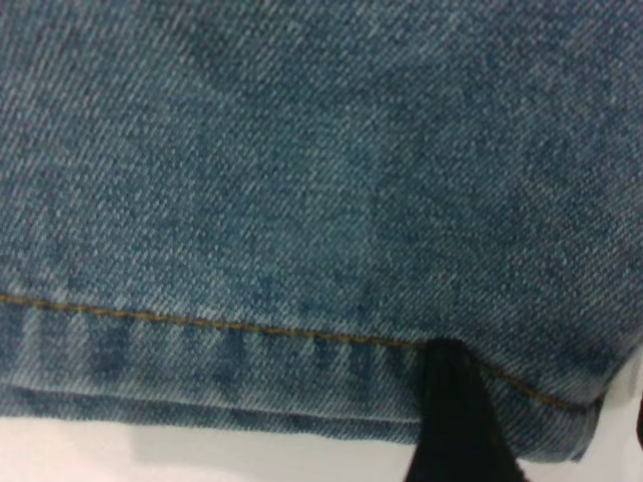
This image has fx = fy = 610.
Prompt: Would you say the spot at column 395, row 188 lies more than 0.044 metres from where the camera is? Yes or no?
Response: yes

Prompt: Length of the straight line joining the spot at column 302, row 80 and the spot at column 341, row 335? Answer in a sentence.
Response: The real-world distance between the spot at column 302, row 80 and the spot at column 341, row 335 is approximately 0.047 metres.

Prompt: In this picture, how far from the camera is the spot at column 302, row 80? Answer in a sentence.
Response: The distance between the lens and the spot at column 302, row 80 is 0.101 metres.

